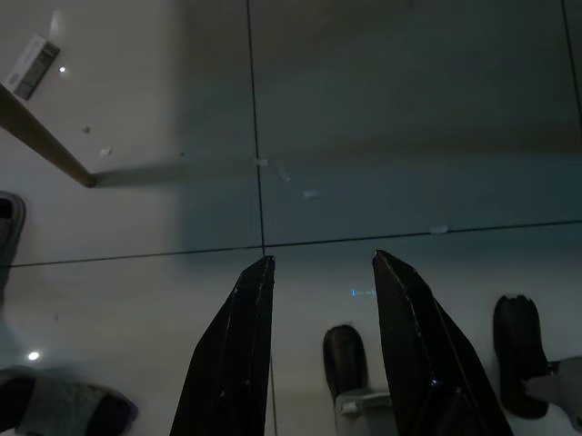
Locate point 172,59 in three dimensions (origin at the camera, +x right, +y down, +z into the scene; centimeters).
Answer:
(-25.4, -32.3, 75.9)

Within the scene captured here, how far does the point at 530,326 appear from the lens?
60.1 cm

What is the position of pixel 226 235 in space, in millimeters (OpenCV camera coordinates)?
(-125, 38, 677)

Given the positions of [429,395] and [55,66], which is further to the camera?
[55,66]

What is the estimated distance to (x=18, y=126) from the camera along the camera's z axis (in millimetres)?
481

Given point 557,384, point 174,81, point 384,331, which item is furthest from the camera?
point 174,81

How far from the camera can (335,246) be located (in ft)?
2.155

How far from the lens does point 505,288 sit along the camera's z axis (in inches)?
24.32

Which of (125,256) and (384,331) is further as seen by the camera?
(125,256)

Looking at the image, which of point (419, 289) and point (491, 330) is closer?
point (419, 289)

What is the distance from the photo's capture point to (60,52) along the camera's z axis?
76.5 centimetres

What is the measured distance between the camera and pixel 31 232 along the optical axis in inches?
27.87

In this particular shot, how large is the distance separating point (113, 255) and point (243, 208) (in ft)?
0.860

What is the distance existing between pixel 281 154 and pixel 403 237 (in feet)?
0.881

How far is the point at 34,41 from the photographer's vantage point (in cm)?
74.6

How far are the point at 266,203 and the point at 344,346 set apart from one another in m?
0.286

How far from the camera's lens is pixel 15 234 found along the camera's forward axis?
0.707 metres

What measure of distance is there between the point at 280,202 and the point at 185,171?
19.4 cm

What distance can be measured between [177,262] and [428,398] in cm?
65.6

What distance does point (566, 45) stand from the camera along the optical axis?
2.369 ft

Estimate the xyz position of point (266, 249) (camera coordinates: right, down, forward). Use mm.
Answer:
(-50, 62, 669)

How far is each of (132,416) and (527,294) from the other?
28.36 inches

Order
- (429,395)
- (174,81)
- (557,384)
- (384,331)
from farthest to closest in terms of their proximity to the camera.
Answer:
(174,81) > (557,384) > (384,331) > (429,395)
